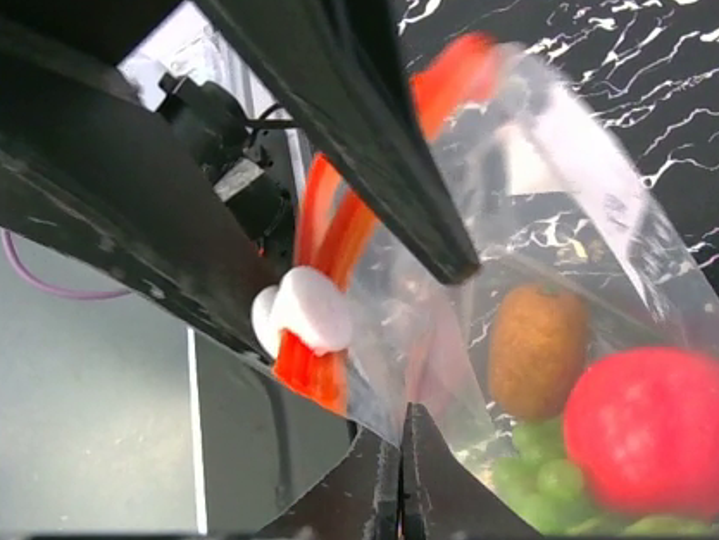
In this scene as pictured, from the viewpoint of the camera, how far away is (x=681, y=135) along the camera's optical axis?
0.432 m

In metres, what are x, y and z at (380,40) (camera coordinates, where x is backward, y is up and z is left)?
(-0.096, 0.032, -0.003)

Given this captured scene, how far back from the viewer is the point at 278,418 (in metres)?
0.478

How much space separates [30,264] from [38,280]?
33mm

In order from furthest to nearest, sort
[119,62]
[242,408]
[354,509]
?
[242,408] → [119,62] → [354,509]

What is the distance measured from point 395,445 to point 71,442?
536 millimetres

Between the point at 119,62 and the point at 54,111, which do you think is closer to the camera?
the point at 54,111

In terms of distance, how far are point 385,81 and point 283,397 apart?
1.340 feet

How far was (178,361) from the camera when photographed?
555 mm

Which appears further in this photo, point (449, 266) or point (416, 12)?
point (416, 12)

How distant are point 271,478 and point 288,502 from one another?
0.023 metres

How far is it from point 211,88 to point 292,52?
0.409 meters

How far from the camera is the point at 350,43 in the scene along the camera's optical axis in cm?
9.2

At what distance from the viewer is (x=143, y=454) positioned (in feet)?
1.725

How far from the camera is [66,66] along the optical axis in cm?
12.6

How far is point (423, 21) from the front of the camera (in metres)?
0.609

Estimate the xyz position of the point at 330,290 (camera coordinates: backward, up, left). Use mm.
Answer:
(-116, -4, 5)

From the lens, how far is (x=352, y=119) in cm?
9.6

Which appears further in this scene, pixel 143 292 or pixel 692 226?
pixel 692 226

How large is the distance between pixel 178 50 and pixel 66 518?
499 mm

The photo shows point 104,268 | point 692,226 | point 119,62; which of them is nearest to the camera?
point 104,268

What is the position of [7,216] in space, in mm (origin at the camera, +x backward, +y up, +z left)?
(-102, 8, 51)

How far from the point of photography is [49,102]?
0.112 metres
